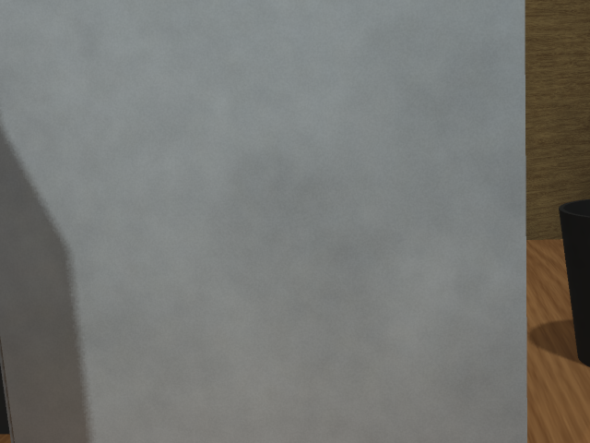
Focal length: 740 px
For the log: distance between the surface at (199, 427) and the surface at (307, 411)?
51 mm
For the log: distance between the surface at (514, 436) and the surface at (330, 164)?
142 mm
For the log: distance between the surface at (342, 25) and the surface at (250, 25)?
38 mm
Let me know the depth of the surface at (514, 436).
322 mm
